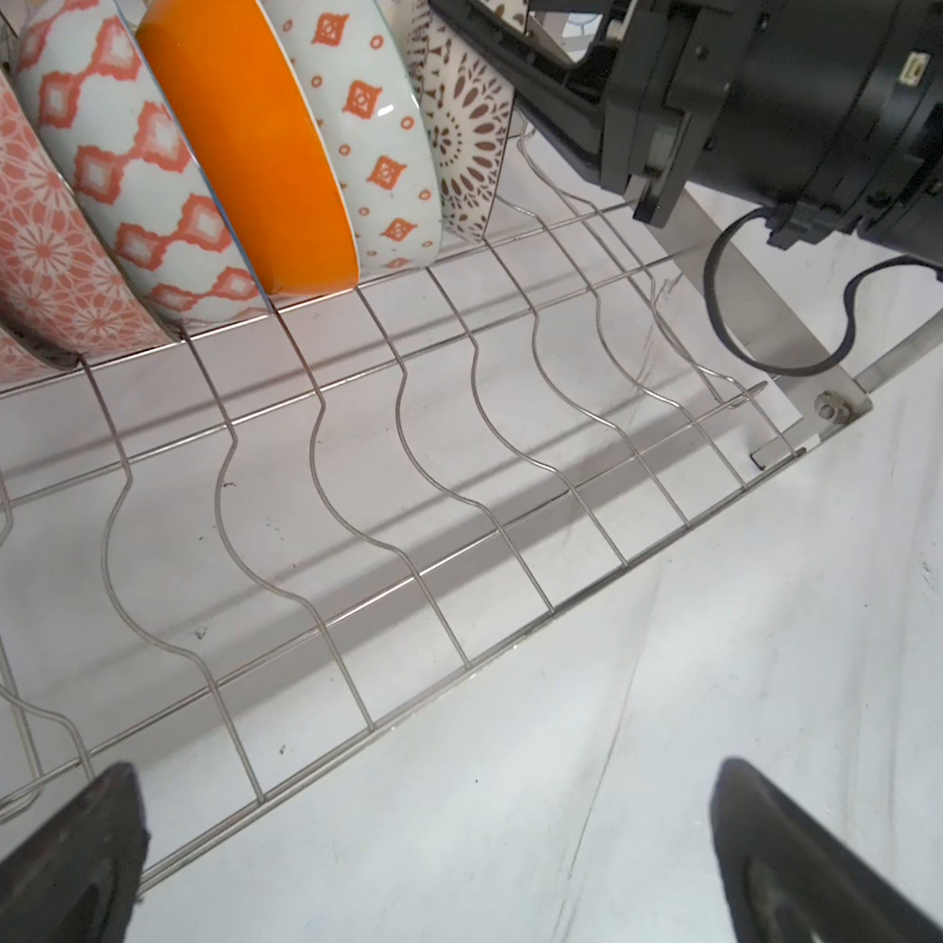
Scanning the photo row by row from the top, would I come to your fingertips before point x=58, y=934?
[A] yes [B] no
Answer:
A
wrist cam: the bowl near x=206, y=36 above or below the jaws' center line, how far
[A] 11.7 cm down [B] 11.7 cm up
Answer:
B
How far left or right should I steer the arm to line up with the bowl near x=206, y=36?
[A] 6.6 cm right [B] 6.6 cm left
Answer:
B
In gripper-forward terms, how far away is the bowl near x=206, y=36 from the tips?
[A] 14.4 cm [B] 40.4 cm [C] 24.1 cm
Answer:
A
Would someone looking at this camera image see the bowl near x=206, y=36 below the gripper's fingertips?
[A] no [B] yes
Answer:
A
